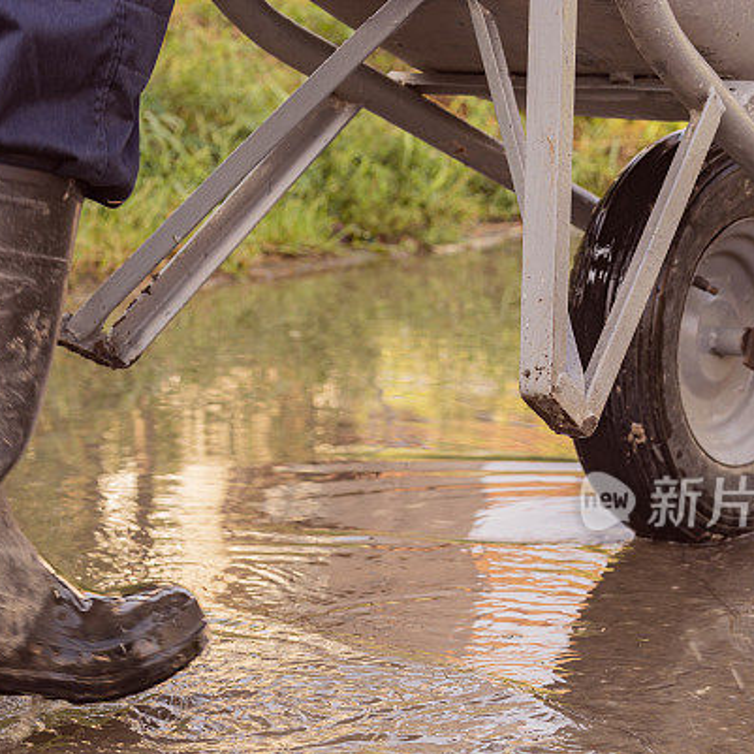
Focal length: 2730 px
Depth of the wheelbarrow wheel near x=679, y=365 from the viewer?
Answer: about 8.5 feet
